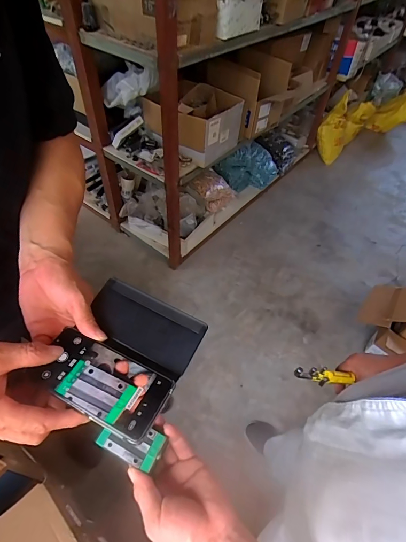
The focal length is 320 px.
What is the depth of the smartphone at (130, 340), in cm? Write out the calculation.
Edges: (155, 298), (85, 415)
Actual span across the line of sight ≈ 16.4 cm
Span in the image = √((155 − 85)² + (415 − 298)²) = 136 px
Depth = focal length × actual span ÷ span in the image = 320 × 16.4 ÷ 136 = 38.6 cm
